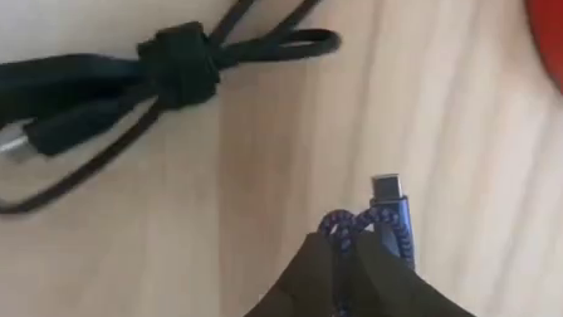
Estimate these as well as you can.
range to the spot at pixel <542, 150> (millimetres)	186
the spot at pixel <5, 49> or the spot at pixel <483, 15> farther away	spot at pixel <483, 15>
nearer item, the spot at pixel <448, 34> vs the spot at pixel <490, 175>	spot at pixel <448, 34>
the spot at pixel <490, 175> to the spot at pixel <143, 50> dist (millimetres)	151
